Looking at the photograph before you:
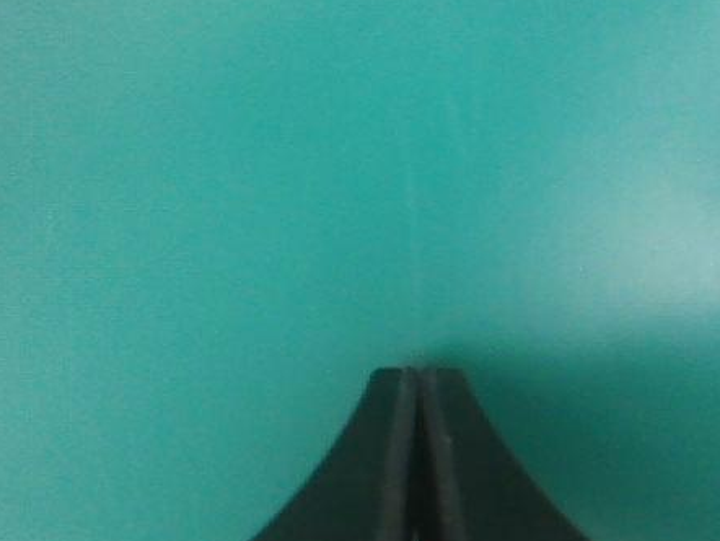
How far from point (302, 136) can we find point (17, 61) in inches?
2.01

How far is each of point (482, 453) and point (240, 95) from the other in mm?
66

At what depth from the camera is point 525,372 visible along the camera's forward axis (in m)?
0.114

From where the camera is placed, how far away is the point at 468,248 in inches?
4.51

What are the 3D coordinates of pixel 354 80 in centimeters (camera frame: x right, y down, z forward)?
(-0.1, -2.8, 11.8)

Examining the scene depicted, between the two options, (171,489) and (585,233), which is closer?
(585,233)

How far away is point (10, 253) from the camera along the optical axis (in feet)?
0.454

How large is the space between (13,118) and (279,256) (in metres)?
0.051

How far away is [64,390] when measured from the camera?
13.8 centimetres

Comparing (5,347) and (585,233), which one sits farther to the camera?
(5,347)

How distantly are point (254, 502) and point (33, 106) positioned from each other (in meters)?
0.073

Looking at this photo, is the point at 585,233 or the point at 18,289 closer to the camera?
the point at 585,233

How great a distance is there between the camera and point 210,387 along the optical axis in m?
0.130

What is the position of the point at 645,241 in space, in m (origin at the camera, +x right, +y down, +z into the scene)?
(0.038, -0.004, 0.104)

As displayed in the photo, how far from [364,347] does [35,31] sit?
0.244 feet

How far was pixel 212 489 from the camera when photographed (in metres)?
0.132

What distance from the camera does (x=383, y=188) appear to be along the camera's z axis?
0.387ft

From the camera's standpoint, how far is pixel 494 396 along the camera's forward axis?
0.116 meters

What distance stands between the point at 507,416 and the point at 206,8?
76mm

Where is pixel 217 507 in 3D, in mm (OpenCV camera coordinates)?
(-22, 37, 132)

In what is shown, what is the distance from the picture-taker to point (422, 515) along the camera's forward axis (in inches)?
3.98
